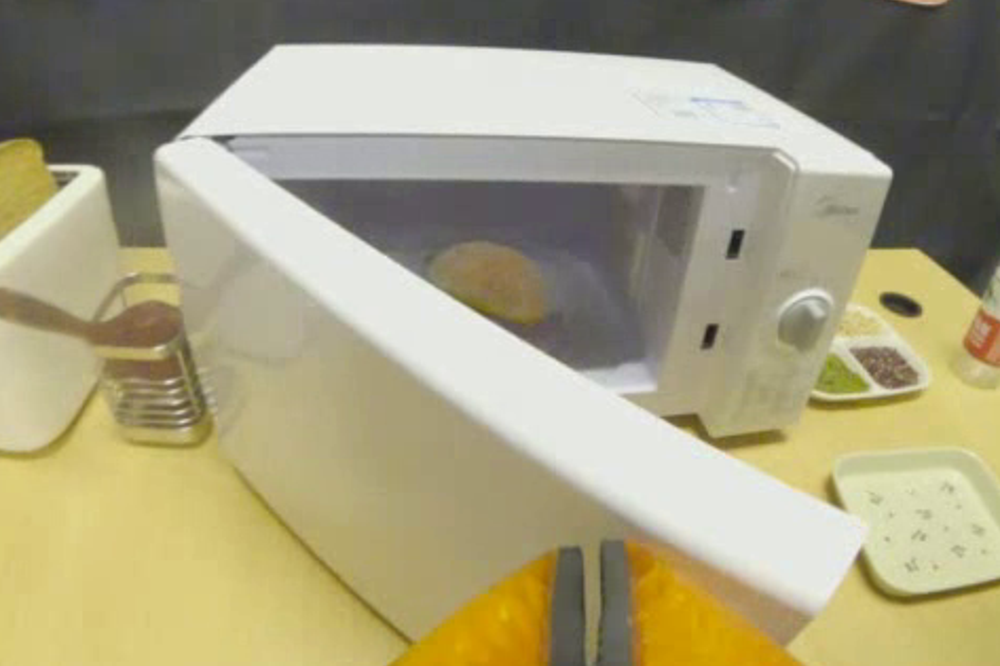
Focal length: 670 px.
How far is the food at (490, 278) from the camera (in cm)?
59.2
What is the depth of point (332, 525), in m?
0.297
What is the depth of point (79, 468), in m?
0.391
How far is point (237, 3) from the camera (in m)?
0.613
